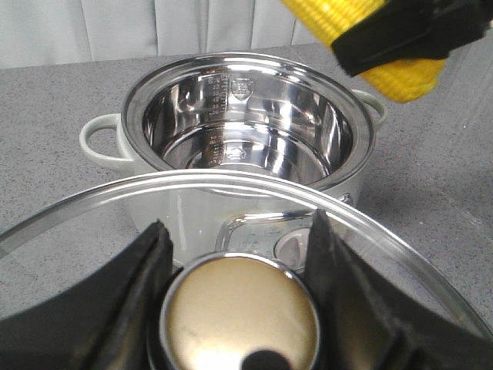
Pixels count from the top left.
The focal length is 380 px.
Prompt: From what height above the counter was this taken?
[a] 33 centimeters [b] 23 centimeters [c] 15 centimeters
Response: a

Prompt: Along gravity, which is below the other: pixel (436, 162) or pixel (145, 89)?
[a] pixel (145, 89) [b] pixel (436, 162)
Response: b

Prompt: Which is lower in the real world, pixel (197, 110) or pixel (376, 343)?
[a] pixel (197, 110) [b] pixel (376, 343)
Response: a

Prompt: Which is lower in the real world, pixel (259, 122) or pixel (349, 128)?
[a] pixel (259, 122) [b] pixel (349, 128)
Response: a

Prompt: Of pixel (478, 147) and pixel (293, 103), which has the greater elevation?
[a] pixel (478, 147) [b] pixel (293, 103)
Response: b

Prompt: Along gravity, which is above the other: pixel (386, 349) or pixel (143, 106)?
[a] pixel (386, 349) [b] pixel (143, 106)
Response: a

